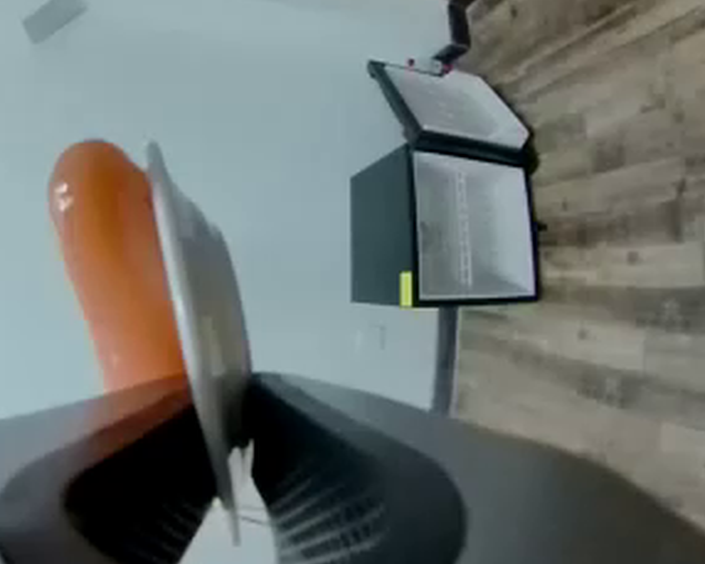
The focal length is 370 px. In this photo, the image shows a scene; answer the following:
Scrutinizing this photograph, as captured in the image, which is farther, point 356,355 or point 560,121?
point 356,355

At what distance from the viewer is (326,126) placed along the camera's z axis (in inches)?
46.47

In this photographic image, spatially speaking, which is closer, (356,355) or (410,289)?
(410,289)

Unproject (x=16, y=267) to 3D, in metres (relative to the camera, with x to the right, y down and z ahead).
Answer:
(-0.948, 0.014, 0.801)

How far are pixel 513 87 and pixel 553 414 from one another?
3.262 ft

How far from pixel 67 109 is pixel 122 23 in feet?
1.182

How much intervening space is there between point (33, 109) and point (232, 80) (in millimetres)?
666

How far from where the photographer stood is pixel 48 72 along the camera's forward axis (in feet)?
2.519

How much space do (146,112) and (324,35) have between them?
27.03 inches

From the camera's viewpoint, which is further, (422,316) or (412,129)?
(422,316)

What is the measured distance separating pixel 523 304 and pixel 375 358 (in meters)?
0.497

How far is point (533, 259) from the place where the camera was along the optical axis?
111.0 centimetres

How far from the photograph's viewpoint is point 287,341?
117.9 centimetres

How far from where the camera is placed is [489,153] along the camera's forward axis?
3.381 feet

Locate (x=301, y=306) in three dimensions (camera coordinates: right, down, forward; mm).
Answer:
(-155, 80, 1189)

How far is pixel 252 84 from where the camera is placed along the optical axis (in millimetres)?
1062

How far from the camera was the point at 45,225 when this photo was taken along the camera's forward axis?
0.830 metres

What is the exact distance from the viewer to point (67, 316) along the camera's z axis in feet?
2.899

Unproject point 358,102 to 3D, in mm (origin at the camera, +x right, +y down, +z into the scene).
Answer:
(45, -625, 1227)

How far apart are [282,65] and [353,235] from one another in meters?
0.629

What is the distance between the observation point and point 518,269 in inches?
43.70
